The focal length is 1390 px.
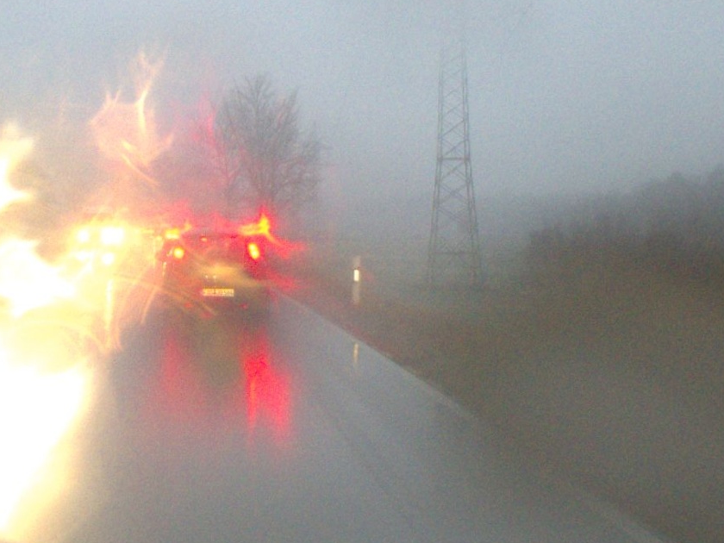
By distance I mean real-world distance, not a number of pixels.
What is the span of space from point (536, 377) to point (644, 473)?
16.5 feet

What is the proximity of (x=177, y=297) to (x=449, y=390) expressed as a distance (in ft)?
24.8

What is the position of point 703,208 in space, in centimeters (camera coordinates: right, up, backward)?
(427, 77, -1799)

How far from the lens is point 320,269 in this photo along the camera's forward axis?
24988 millimetres

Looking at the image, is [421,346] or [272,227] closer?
[421,346]

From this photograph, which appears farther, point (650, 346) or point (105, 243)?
point (105, 243)

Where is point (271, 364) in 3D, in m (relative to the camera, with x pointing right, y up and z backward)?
(-1.32, -1.29, -20.44)

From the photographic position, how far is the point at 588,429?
34.9ft

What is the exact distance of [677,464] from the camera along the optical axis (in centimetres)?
960

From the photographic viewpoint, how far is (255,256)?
2053 centimetres

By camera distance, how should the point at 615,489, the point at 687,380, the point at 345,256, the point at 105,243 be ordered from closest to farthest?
the point at 615,489 → the point at 687,380 → the point at 345,256 → the point at 105,243

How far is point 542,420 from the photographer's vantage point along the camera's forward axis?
11261mm

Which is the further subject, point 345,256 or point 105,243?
point 105,243

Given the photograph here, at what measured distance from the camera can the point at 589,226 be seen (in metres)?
21.3

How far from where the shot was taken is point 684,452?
992 centimetres

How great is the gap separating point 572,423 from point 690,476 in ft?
7.17

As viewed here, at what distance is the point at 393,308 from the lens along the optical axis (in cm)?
2485

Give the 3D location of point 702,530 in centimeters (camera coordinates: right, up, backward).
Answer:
(180, -131, -768)

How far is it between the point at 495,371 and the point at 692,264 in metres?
3.23

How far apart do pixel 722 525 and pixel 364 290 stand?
56.8 ft

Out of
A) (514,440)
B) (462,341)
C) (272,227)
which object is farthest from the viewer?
(272,227)

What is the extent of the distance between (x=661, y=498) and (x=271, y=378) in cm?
1249

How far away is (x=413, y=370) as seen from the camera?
14.9m
